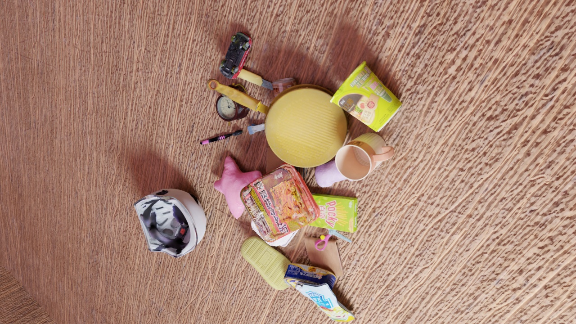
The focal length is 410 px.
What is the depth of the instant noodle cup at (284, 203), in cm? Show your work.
Edge pixels: (251, 217), (308, 188)
Physical size ≈ 16.5 cm
Apparent size = sqrt((308 - 251)^2 + (217 - 188)^2) = 64 px
Distance from the camera = focal length * physical size / apparent size = 410 * 16.5 / 64 = 105.7 cm
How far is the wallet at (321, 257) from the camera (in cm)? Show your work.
Edge pixels: (336, 240), (336, 277)
Physical size ≈ 10.3 cm
Apparent size = 277 - 240 = 37 px
Distance from the camera = focal length * physical size / apparent size = 410 * 10.3 / 37 = 114.1 cm
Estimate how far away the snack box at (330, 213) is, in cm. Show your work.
Edge pixels: (309, 224), (356, 229)
Physical size ≈ 12.3 cm
Apparent size = sqrt((356 - 309)^2 + (229 - 224)^2) = 47 px
Distance from the camera = focal length * physical size / apparent size = 410 * 12.3 / 47 = 107.3 cm
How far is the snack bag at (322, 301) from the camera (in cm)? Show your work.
Edge pixels: (300, 282), (347, 322)
Physical size ≈ 16.9 cm
Apparent size = sqrt((347 - 300)^2 + (322 - 282)^2) = 62 px
Distance from the camera = focal length * physical size / apparent size = 410 * 16.9 / 62 = 111.8 cm
